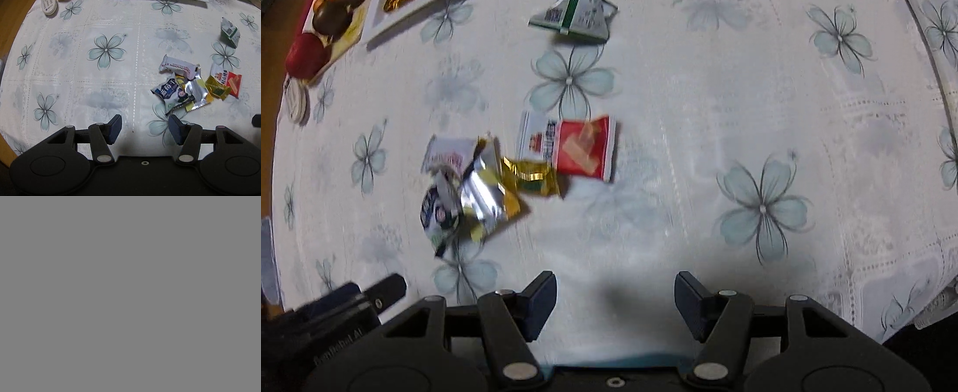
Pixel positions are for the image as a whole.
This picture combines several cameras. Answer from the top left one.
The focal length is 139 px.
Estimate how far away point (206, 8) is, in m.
0.298
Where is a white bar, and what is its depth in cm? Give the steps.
Position in the image: (179, 69)
Edge pixels: (161, 62), (199, 74)
Size in pixels = √((199 − 161)² + (74 − 62)²) = 40 px
Physical size ≈ 7.1 cm
Depth = focal length × physical size / size in pixels = 139 × 7.1 / 40 = 24.7 cm
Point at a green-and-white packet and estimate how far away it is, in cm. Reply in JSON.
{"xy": [229, 33], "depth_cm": 24.4}
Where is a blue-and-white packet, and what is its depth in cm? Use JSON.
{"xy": [171, 93], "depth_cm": 21.1}
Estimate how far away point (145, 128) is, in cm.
22.5
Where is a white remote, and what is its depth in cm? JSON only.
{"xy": [48, 2], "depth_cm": 28.2}
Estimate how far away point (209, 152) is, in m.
0.208
